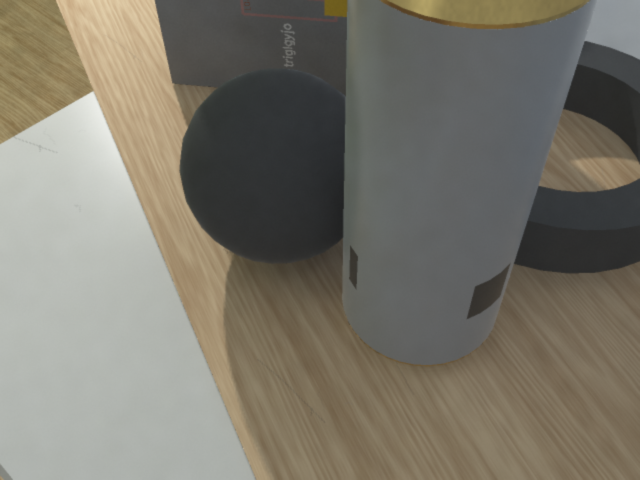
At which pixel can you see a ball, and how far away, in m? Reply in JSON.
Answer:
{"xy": [268, 165], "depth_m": 0.213}

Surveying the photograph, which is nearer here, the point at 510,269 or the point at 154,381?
the point at 510,269

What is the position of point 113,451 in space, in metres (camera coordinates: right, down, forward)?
(-0.063, 0.065, 0.218)

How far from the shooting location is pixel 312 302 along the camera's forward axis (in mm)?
251

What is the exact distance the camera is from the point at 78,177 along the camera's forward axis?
0.294 metres

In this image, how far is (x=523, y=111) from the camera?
151 mm

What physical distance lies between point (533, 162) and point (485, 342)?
0.290 ft

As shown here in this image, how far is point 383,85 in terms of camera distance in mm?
153

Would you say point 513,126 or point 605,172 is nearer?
point 513,126

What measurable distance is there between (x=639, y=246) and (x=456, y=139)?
0.425ft

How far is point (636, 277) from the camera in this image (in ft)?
0.839

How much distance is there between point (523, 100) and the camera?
0.148 m

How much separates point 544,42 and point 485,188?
0.039 metres

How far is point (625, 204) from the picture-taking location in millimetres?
246

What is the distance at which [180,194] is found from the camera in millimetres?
285

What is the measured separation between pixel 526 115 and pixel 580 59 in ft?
0.549

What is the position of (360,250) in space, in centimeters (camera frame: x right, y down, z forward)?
(1.2, 0.3, 20.2)

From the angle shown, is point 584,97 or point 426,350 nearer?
point 426,350
